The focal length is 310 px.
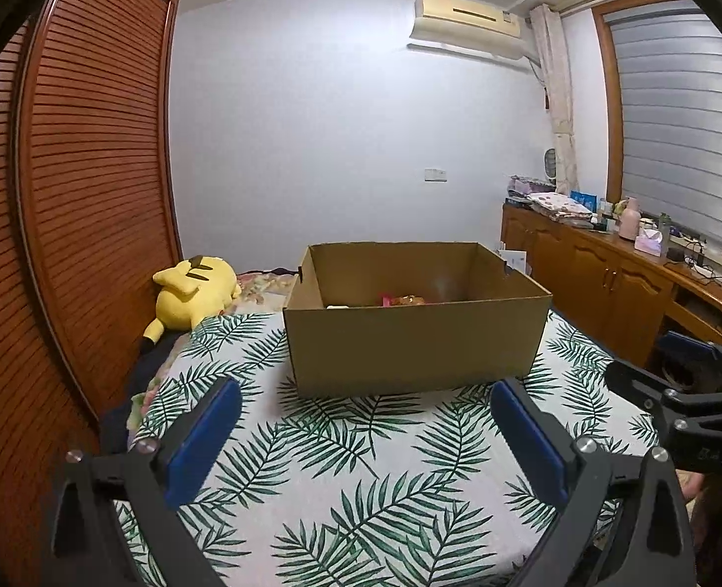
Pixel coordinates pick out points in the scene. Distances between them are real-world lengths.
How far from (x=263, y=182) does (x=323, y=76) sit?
0.851m

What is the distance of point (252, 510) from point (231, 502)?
23 millimetres

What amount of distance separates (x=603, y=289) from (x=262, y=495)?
169.2cm

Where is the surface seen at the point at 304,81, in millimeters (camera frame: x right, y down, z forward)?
(-382, -1410, 1655)

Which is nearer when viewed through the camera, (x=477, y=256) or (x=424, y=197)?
(x=477, y=256)

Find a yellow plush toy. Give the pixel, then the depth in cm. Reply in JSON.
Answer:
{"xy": [191, 291], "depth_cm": 88.2}

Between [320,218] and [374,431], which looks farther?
[320,218]

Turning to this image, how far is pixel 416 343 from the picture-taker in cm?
31.8

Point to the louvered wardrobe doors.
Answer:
(73,212)

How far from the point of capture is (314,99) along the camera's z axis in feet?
5.642

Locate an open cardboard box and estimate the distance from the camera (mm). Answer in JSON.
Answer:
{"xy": [414, 346], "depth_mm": 319}

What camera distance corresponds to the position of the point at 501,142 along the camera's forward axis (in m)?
1.963

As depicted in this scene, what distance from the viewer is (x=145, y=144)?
779mm

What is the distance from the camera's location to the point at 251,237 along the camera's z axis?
6.780 feet

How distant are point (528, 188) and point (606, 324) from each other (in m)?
1.136

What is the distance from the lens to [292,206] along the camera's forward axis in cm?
201.4

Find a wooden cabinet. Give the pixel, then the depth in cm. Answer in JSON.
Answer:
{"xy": [617, 281], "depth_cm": 111.3}

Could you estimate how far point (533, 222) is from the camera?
1.807 meters

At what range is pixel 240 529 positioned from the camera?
18.6cm

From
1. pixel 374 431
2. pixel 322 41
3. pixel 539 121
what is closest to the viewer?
pixel 374 431

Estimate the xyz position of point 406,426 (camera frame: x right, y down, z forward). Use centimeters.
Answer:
(4.9, 14.4, 30.6)

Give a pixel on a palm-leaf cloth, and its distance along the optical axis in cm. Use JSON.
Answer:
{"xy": [360, 464], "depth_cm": 26.1}
